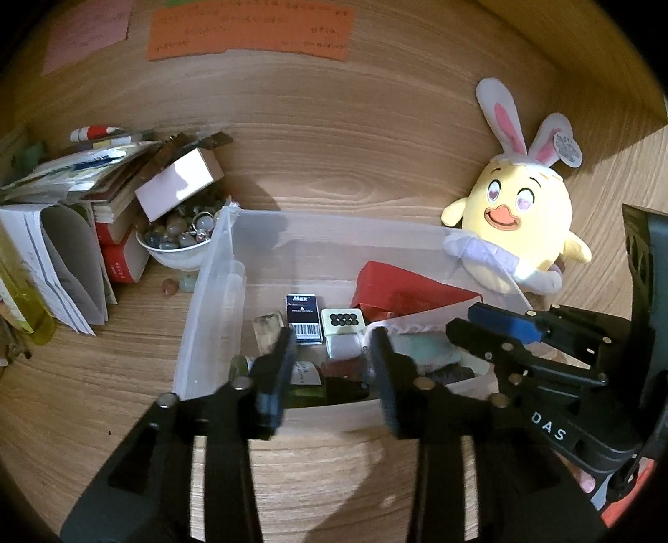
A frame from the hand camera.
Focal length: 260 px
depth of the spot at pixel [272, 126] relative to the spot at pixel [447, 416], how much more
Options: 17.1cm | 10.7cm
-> 17.1cm
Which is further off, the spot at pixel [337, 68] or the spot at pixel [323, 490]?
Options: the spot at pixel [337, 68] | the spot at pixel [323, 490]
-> the spot at pixel [337, 68]
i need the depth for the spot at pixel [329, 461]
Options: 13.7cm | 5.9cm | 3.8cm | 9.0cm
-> 13.7cm
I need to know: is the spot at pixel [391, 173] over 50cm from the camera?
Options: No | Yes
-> No
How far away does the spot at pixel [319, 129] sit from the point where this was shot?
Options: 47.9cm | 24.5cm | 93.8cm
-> 24.5cm
